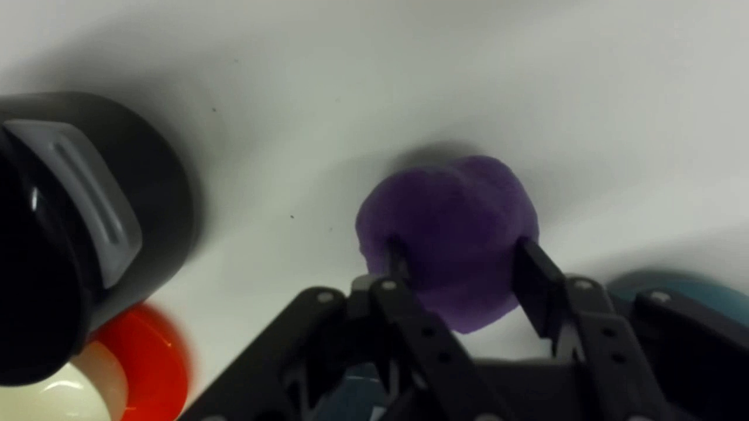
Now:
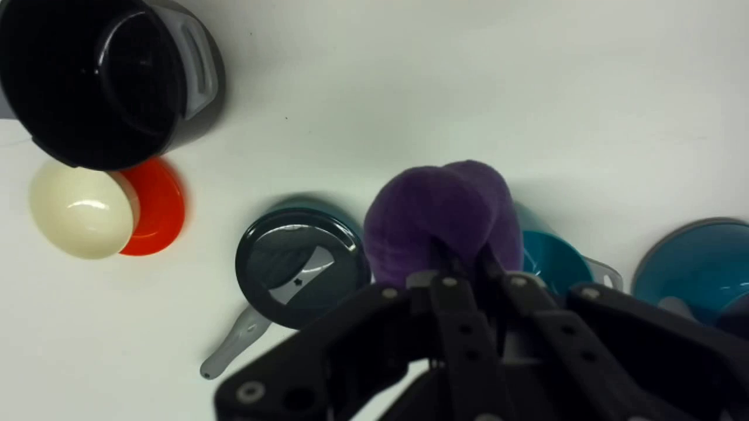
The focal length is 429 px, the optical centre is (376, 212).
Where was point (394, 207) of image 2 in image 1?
moved
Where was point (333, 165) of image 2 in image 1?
hidden
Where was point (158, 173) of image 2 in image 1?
[138, 326]
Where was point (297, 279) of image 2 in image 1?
out of view
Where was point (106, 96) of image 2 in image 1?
[49, 240]
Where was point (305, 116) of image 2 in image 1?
[315, 209]
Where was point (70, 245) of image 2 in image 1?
out of view
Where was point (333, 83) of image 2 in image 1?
[345, 154]
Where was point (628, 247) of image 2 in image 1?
out of view
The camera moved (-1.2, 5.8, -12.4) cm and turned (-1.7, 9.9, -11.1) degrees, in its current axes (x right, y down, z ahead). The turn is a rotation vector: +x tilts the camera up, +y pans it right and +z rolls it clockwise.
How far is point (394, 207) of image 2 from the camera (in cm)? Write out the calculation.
Match in image 1: it moved, so can't triangulate
Depth ≈ 15.9 cm
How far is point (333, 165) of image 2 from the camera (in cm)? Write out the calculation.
Match in image 1: hidden, so can't triangulate
Depth ≈ 35.0 cm
